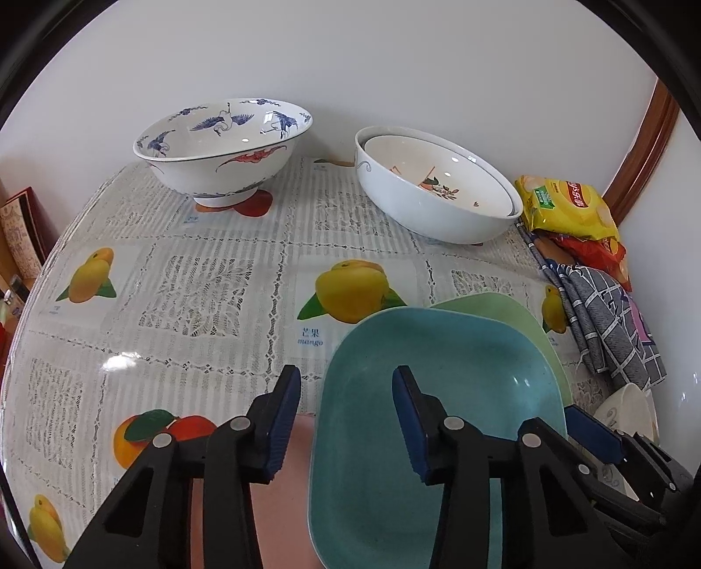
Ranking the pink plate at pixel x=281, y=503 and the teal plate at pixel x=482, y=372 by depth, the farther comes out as the teal plate.
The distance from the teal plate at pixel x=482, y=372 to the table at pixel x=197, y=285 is 20.3 centimeters.
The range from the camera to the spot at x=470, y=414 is 12.7 centimeters.
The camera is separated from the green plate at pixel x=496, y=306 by 19.8 centimeters.
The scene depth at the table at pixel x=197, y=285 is 18.4 centimeters.
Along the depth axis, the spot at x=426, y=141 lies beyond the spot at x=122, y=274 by 12.7 centimeters.
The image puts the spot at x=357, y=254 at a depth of 23.2 centimeters.
